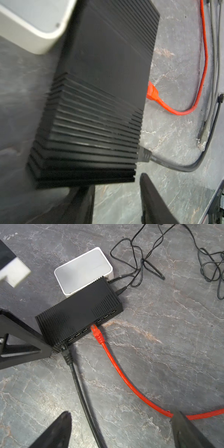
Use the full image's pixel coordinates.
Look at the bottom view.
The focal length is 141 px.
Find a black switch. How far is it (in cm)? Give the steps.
Location: (79, 316)
Endpoints: (43, 336), (115, 292)
Size in pixels = √((115 - 43)² + (336 - 292)²) = 84 px
True size ≈ 14.0 cm
Depth = focal length × true size / size in pixels = 141 × 14.0 / 84 = 23.5 cm
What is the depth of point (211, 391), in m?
0.214
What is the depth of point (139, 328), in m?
0.253
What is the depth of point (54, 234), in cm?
34.2
